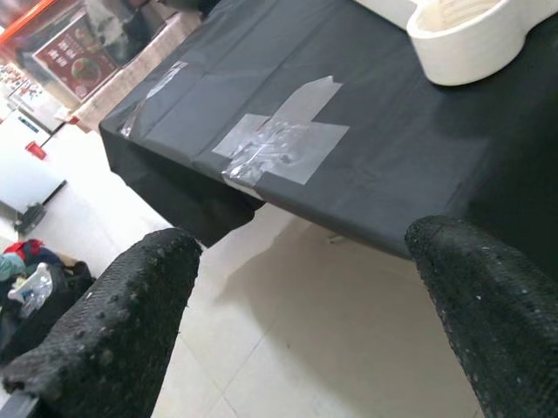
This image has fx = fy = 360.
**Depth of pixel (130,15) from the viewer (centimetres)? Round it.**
Maybe 116 cm.

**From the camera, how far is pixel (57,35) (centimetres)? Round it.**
The camera is 107 cm from pixel (57,35).

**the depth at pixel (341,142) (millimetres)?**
Roughly 239 mm from the viewpoint.

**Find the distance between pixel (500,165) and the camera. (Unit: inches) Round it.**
Around 6 in.

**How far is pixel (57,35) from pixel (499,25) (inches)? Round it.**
~50 in

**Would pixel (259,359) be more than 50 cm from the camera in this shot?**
Yes.

